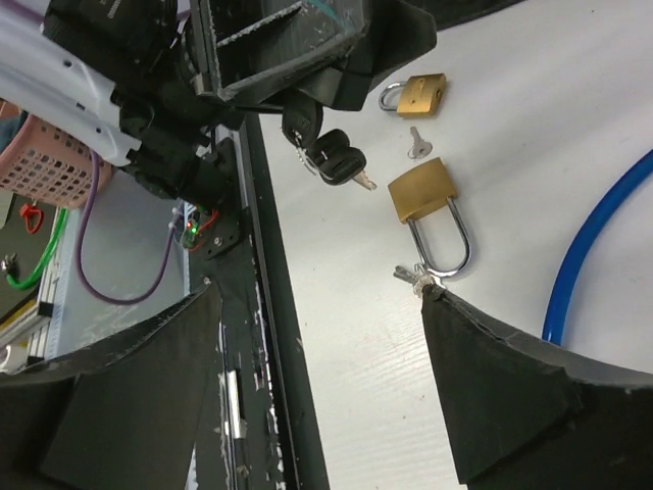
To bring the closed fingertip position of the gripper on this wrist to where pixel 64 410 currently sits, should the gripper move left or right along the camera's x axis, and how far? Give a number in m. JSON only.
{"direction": "left", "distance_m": 0.037}

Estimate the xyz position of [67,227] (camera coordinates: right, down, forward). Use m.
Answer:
(-0.572, -0.042, 0.874)

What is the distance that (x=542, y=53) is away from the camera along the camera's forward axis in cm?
36.9

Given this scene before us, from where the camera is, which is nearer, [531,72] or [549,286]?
[549,286]

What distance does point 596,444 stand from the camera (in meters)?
0.058

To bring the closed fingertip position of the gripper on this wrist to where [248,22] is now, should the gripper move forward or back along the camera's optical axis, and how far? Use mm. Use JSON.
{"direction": "forward", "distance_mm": 29}

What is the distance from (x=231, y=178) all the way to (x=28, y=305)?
64.3 centimetres

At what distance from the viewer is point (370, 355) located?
0.358 metres

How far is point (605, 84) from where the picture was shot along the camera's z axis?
0.326 meters

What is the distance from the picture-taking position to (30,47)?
28.5cm

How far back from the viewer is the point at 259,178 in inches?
21.62

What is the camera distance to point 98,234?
770 mm

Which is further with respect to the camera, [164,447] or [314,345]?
[314,345]

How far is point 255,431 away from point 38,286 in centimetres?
73.9

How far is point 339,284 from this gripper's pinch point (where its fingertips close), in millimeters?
259

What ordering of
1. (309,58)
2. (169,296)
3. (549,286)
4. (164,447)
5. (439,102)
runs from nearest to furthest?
(164,447)
(309,58)
(549,286)
(439,102)
(169,296)

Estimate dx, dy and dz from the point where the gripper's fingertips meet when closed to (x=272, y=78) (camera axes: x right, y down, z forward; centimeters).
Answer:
(-2.1, -8.8, 1.8)

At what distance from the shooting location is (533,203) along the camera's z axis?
325mm

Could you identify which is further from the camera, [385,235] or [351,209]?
[351,209]

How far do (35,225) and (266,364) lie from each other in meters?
0.932

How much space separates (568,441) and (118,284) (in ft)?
2.315

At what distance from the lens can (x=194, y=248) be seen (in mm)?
556

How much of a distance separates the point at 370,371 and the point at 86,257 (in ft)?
2.154

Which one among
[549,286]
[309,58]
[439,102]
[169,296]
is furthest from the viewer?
[169,296]

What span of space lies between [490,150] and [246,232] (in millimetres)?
300

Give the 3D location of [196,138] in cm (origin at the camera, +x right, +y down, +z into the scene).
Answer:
(-10.6, -8.8, 32.4)

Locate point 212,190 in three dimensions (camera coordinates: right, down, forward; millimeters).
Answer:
(-152, -75, 534)
